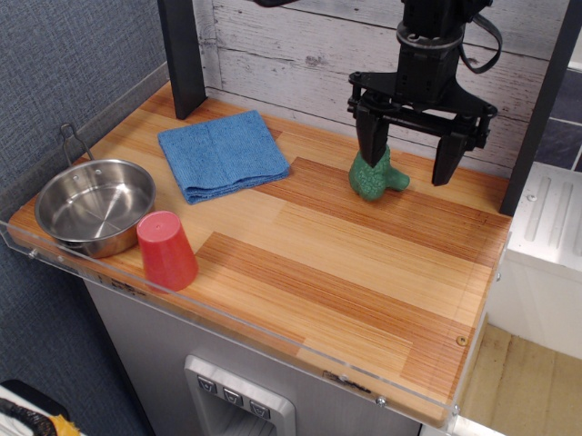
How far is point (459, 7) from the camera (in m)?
0.322
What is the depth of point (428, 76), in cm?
35.0
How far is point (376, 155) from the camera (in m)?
0.425
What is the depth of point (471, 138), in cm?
37.0
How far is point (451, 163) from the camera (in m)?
0.380
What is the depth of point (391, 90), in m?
0.376
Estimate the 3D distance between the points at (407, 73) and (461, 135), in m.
0.054
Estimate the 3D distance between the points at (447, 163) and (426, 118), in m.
0.034
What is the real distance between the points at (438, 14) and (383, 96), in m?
0.089
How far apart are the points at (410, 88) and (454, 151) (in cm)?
5.2
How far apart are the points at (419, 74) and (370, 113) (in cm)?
4.8
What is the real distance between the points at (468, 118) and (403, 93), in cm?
4.7
